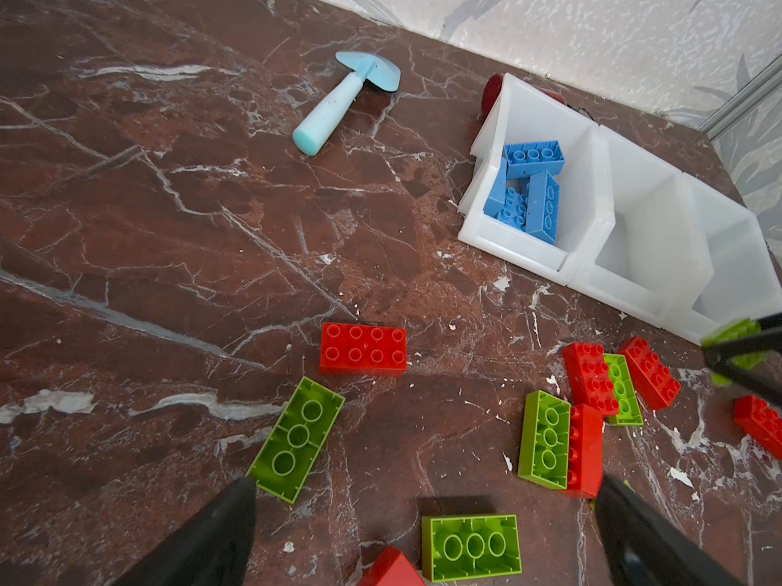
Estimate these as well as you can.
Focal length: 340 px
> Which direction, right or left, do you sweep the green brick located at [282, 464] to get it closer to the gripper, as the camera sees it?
Right.
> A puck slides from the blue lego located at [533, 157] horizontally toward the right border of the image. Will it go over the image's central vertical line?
No.
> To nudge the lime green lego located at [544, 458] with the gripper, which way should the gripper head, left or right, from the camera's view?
Right.
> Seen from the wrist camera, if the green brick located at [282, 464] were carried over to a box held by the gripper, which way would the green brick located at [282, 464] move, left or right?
Right.
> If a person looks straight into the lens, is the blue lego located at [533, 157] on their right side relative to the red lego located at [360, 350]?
No.
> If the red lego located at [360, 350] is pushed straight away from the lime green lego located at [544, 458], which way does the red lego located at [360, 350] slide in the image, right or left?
Left.
